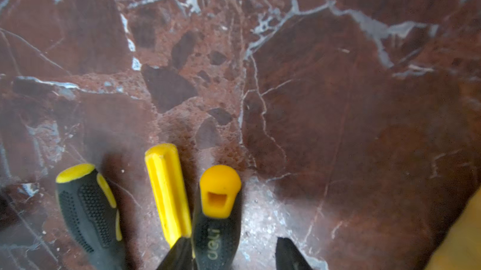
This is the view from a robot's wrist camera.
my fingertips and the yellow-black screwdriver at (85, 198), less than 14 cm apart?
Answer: Yep
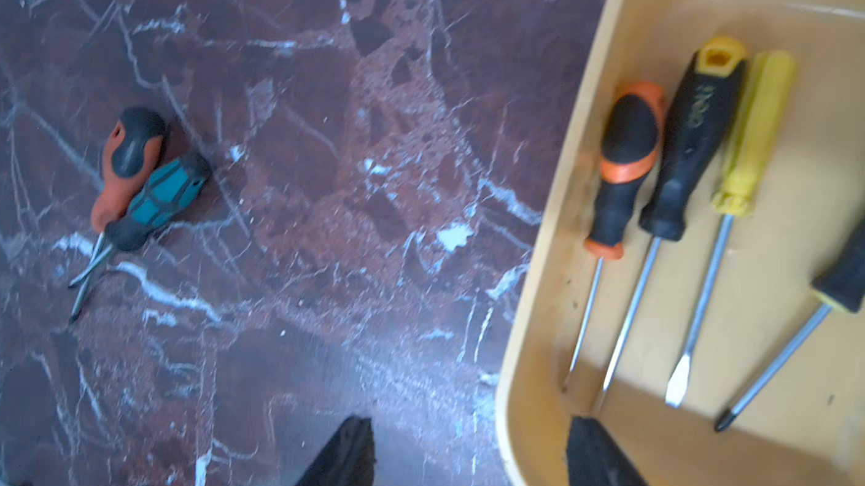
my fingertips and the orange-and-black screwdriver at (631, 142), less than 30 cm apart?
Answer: Yep
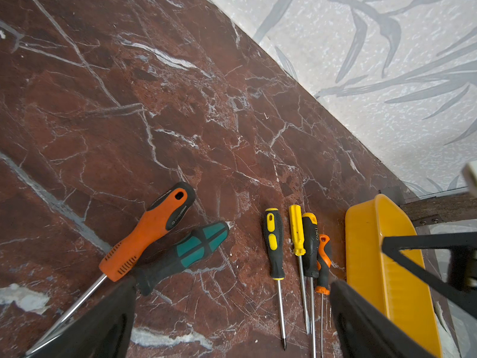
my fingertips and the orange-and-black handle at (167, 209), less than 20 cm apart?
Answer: Yep
